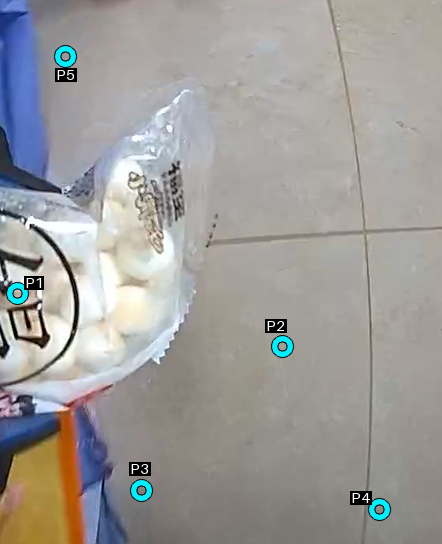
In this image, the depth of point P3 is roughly 50.7cm.
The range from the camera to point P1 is 8.6cm.
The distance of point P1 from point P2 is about 35.8cm.
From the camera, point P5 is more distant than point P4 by 6.7cm.
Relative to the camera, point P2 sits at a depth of 42.6cm.
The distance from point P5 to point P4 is 56.4cm.
